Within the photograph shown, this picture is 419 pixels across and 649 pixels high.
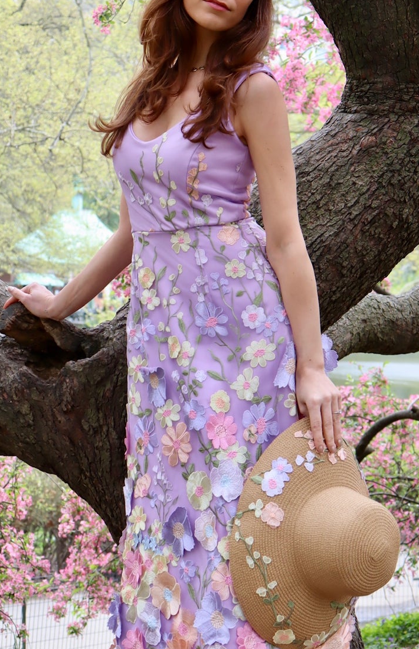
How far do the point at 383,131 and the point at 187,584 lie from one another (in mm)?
1115

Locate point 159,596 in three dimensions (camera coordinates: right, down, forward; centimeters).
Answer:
(-10, 56, 199)

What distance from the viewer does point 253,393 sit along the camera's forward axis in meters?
1.93

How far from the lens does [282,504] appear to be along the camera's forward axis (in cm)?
188

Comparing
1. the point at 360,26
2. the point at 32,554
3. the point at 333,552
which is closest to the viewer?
the point at 333,552

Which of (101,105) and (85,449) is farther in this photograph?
(101,105)

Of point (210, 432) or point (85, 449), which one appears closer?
point (210, 432)

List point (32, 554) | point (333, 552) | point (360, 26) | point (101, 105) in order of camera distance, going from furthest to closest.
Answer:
1. point (101, 105)
2. point (32, 554)
3. point (360, 26)
4. point (333, 552)

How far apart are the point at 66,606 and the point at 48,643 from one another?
1.69 metres

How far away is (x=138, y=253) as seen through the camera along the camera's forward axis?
2079 mm

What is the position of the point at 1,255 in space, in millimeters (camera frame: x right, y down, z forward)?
(-3486, -1150, 16454)

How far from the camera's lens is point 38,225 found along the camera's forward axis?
16902mm

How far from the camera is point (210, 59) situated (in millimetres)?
1996

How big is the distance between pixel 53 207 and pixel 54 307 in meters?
15.1

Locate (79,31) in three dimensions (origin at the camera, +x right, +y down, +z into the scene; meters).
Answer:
(-2.25, -5.09, 17.09)

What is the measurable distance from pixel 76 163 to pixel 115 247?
1500 centimetres

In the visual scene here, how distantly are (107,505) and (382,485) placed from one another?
4346 mm

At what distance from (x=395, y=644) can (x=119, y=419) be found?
162 inches

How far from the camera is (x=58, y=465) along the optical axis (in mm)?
2352

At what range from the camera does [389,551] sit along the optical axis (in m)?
1.82

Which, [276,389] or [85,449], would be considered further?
[85,449]

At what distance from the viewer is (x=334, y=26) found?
2.22 metres

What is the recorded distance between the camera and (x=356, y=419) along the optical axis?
645 centimetres
